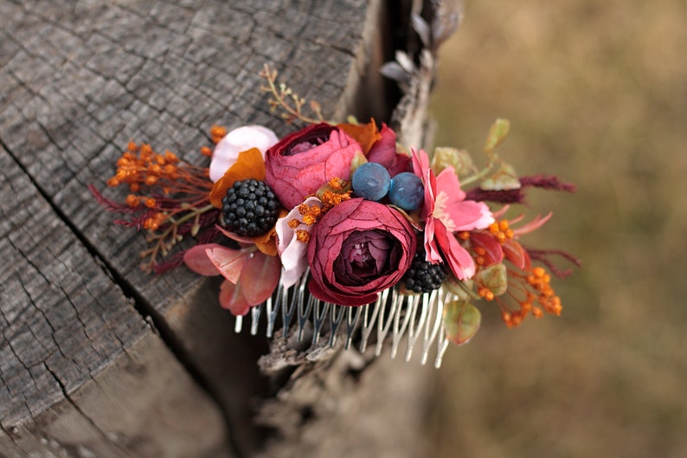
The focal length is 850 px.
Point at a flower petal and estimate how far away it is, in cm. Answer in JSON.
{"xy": [293, 244], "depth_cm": 26.1}
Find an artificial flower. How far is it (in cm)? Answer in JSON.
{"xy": [447, 216], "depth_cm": 27.1}
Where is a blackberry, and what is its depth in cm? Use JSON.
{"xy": [250, 208], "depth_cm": 26.2}
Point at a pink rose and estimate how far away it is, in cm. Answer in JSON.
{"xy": [358, 252], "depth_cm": 25.3}
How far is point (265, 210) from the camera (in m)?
0.264
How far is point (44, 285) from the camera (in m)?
0.282
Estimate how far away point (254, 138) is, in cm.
28.3
